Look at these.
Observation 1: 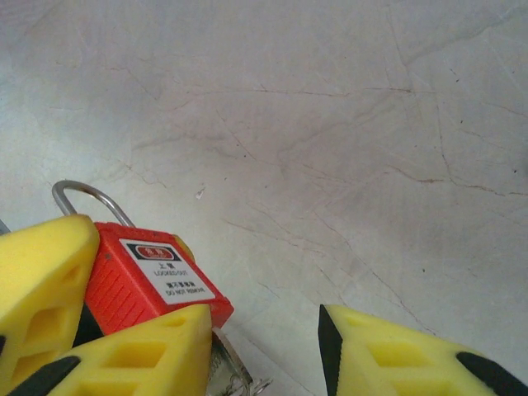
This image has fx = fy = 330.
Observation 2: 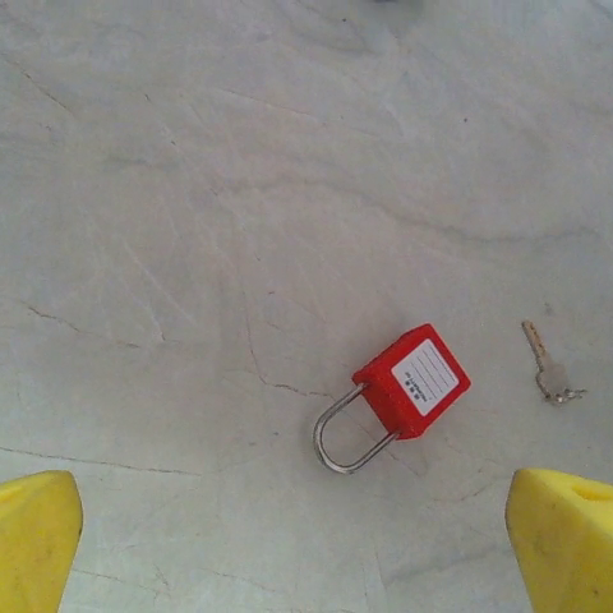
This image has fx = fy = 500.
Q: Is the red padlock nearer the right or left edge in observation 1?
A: left
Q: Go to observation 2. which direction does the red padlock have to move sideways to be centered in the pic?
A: left
